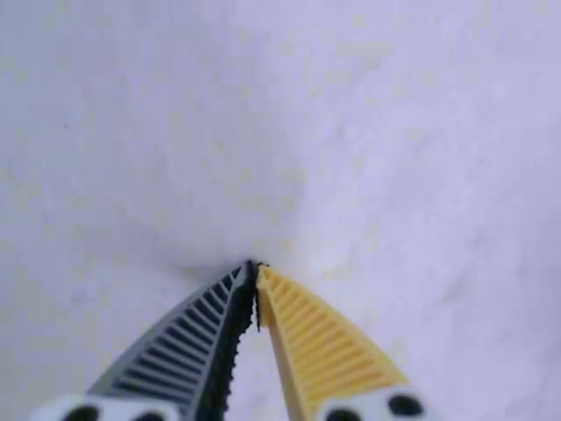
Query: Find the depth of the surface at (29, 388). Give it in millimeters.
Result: around 131 millimetres
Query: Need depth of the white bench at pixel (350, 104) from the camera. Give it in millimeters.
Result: around 115 millimetres
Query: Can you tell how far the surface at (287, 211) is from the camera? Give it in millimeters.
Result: around 121 millimetres
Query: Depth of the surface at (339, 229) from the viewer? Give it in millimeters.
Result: around 123 millimetres
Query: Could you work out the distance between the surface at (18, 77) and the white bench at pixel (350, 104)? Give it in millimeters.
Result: around 93 millimetres
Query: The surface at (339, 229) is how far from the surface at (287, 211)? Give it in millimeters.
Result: around 17 millimetres
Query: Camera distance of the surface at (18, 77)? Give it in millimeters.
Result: around 109 millimetres
